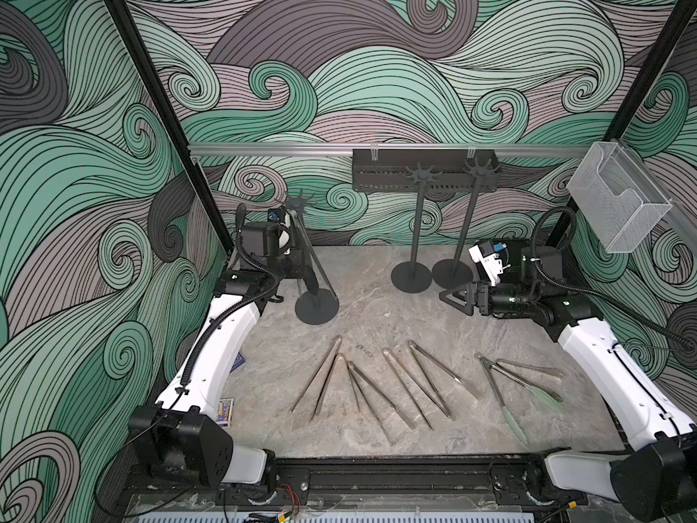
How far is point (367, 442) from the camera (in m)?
0.815
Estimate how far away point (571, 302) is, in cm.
55.0
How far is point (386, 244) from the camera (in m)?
1.273
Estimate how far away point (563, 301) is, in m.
0.552
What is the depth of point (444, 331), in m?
1.016
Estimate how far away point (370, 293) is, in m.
1.108
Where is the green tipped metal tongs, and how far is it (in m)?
(545, 399), 0.864 m
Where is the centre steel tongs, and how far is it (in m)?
(366, 390), 0.896 m
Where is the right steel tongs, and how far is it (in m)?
(389, 364), 0.942 m
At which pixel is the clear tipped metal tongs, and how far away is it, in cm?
(524, 366), 93.9 cm
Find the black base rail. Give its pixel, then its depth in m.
(492, 481), 0.751 m
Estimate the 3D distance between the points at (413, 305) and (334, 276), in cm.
29.0
